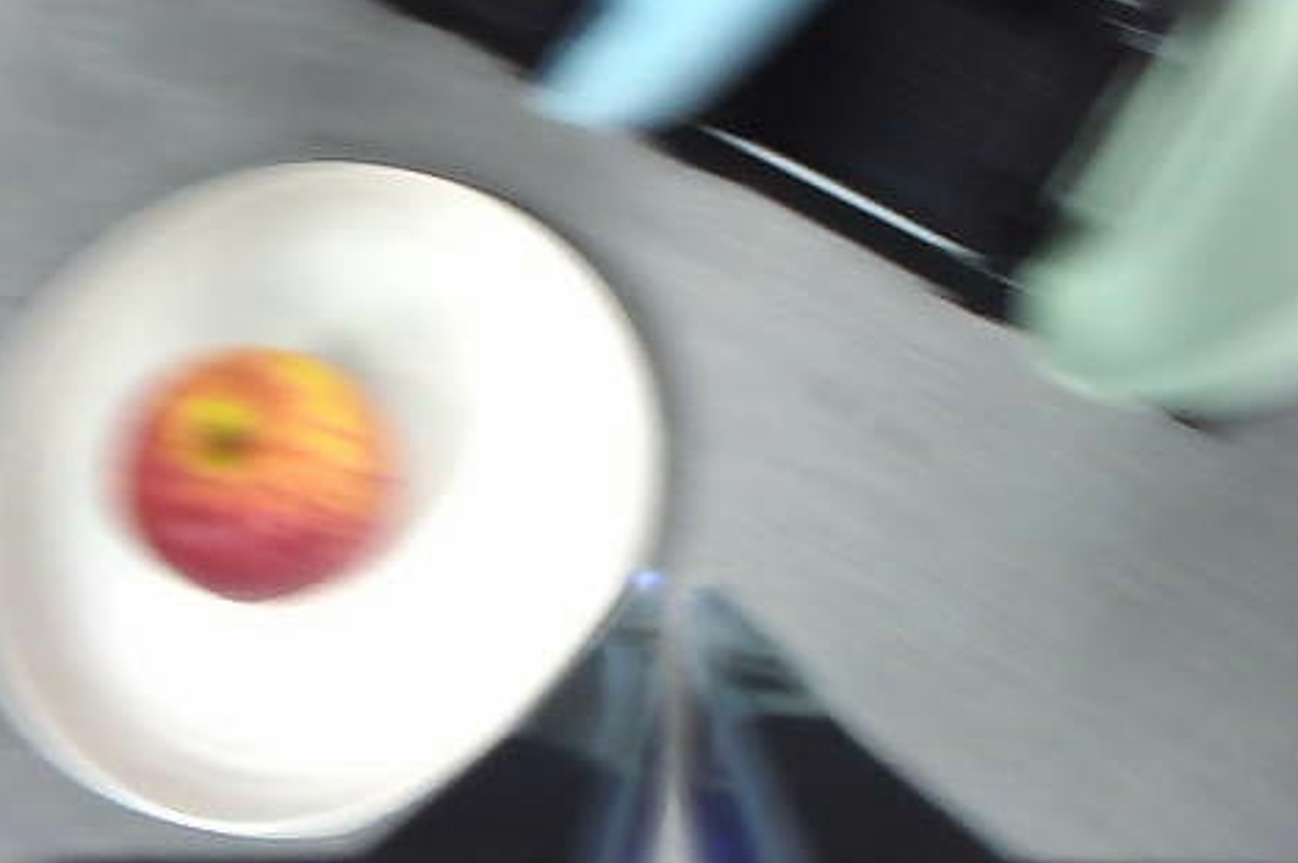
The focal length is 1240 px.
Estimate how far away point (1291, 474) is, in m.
0.375
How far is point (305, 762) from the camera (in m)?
0.356
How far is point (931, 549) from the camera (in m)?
0.375
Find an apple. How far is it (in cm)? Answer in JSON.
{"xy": [261, 474], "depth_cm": 32.6}
